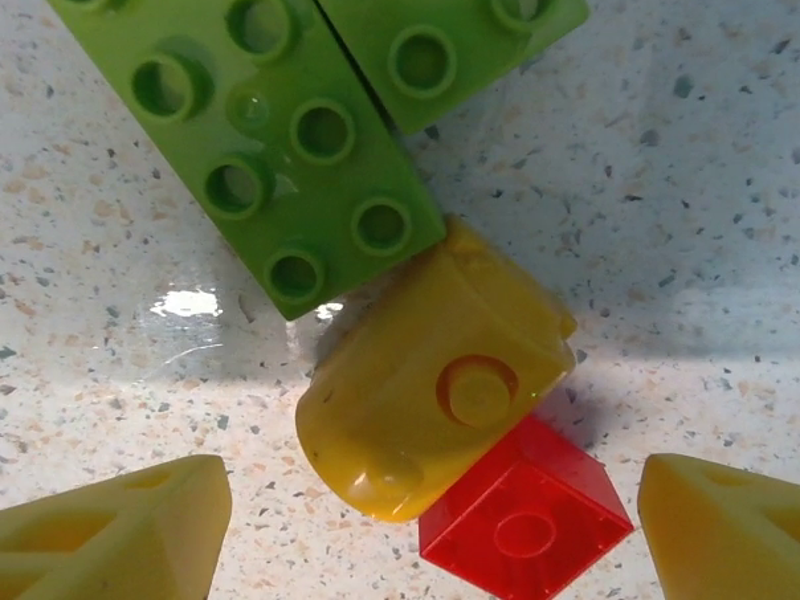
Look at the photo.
If the green lego at (225, 60) were pushed straight away from the yellow-orange lego at (454, 355), which way would it move from the camera's view, right or left? Answer in JSON.
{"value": "left"}
To widen the gap between the green lego at (225, 60) and the yellow-orange lego at (454, 355) by nudging only the yellow-orange lego at (454, 355), which side of the yellow-orange lego at (454, 355) do you touch, left or right, in the camera's view? Answer in JSON.
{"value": "left"}
